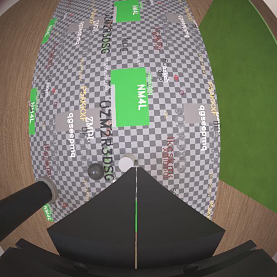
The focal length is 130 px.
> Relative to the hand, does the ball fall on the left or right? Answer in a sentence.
Relative to the gripper, the ball is on the left.
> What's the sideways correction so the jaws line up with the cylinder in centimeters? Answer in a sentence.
Laterally, the cylinder lies away from the gripper tips by 1.9cm to the left.
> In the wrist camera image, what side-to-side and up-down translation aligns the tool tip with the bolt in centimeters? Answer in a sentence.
The planar move that aligns the end effector with the bolt is 34.1cm to the left and 13.4cm up.
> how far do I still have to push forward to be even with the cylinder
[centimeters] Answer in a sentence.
The along-axis distance from the fingertips to the cylinder works out to 11.1cm.
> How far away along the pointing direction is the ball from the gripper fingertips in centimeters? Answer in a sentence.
The forward offset of the ball from the gripper's fingertips along the tool axis is 13.4cm.
